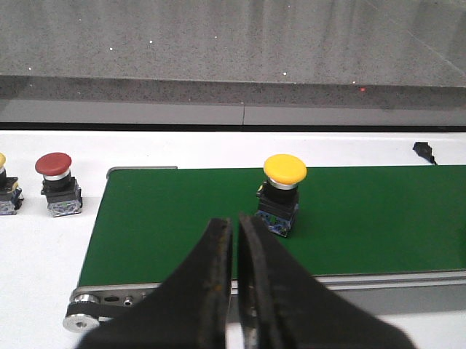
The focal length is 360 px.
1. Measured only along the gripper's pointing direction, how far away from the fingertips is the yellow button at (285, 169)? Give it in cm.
approx. 19.6 centimeters
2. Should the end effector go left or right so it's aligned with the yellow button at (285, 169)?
right
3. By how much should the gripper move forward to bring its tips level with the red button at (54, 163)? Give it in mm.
approx. 286 millimeters
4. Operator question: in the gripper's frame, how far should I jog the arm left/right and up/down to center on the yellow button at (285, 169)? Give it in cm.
4.9 centimeters to the right, 4.7 centimeters down
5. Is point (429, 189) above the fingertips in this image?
yes
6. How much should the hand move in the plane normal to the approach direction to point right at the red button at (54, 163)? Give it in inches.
7.8 inches to the left, 3.0 inches down
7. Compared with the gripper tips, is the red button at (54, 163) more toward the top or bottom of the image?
top
